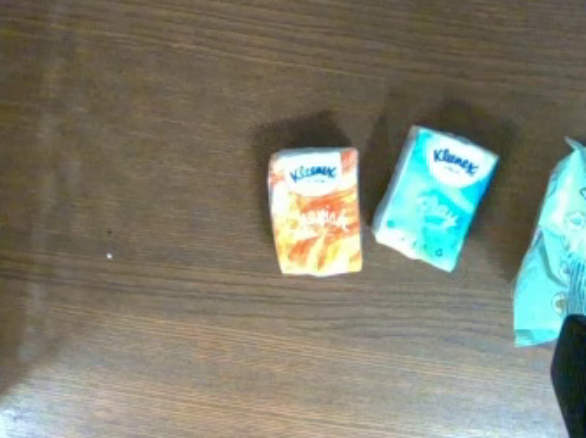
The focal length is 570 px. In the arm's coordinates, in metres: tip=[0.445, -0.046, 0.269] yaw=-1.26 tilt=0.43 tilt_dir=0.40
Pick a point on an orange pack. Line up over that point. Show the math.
Orange pack: pixel (313, 174)
Where the gripper would land: (292, 196)
Gap right in the picture ≈ 0.012 m
Gap up in the picture ≈ 0.013 m
Picture right, in the arm's axes = (cos(yaw), sin(yaw)) = (cos(-1.26), sin(-1.26)) = (0.306, -0.952)
Picture up, in the arm's axes = (-sin(yaw), cos(yaw)) = (0.952, 0.306)
Move = gap right × picture right + gap up × picture up = 0.012 × (0.306, -0.952) + 0.013 × (0.952, 0.306) = (0.016, -0.007) m
New position = tip + move = (0.445, -0.046) + (0.016, -0.007) = (0.461, -0.053) m
Distance to move = √(0.016² + (-0.007)²) = 0.017 m
Lined up to begin with (within 0.02 m)? 0.017 < 0.02, so yes
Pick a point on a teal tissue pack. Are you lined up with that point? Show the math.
Teal tissue pack: pixel (444, 169)
Where the gripper would land: (292, 196)
Gap right in the picture ≈ 0.090 m
Gap up in the picture ≈ 0.018 m
Picture right, in the arm's axes = (cos(yaw), sin(yaw)) = (cos(-1.26), sin(-1.26)) = (0.306, -0.952)
Picture up, in the arm's axes = (-sin(yaw), cos(yaw)) = (0.952, 0.306)
Move = gap right × picture right + gap up × picture up = 0.090 × (0.306, -0.952) + 0.018 × (0.952, 0.306) = (0.045, -0.080) m
New position = tip + move = (0.445, -0.046) + (0.045, -0.080) = (0.490, -0.126) m
Distance to move = √(0.045² + (-0.080)²) = 0.092 m
Lined up (within 0.02 m)? 0.092 ≥ 0.02, so no
